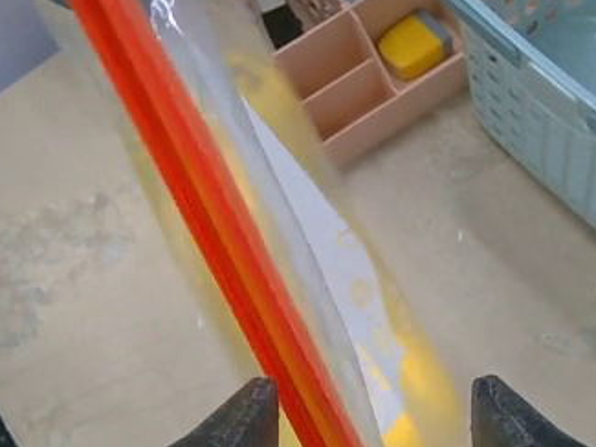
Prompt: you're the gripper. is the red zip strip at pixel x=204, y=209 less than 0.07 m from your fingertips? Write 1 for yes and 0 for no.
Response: 1

